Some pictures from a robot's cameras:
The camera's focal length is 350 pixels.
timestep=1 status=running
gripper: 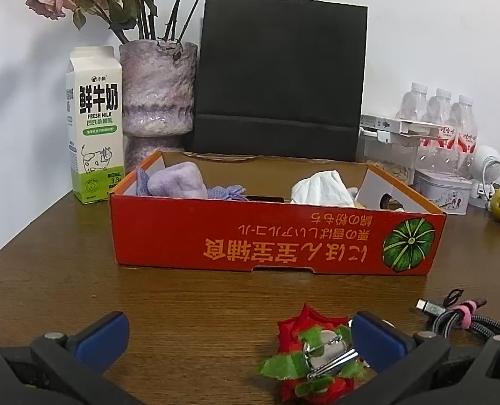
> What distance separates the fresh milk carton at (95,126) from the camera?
~0.448 metres
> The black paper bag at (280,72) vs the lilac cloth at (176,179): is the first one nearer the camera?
no
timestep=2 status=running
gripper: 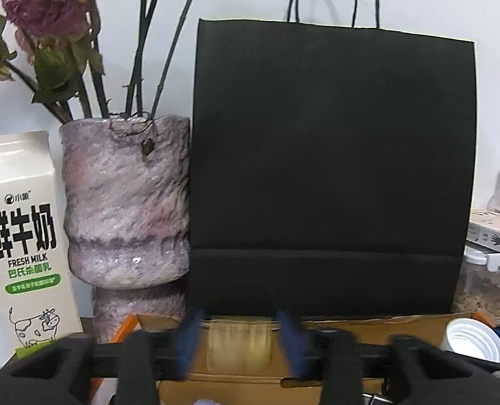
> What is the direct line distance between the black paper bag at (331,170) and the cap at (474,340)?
~0.173 metres
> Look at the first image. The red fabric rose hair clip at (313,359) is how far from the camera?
~0.169 metres
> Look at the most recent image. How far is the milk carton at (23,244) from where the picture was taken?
~0.238 metres
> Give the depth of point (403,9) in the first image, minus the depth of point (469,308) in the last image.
0.278 metres
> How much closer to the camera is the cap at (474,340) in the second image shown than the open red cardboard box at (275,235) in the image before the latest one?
0.158 metres
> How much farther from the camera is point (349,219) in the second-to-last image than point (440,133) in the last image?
0.042 metres
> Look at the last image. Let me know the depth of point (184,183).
~0.292 metres
